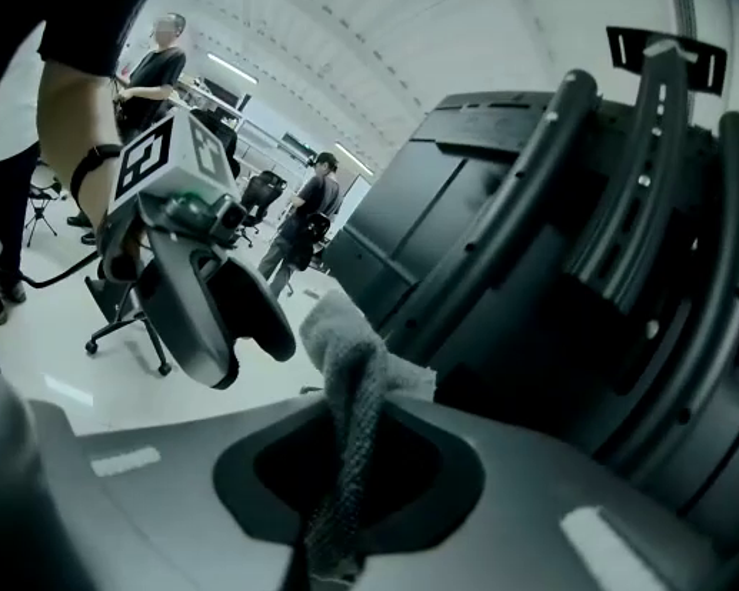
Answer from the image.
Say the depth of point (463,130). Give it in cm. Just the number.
30.9

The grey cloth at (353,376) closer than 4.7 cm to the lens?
No

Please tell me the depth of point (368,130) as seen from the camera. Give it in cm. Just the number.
347.7

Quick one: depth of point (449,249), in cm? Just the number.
36.4

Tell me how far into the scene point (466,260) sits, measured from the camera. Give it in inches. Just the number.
7.7

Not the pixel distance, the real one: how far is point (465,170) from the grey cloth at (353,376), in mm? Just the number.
464

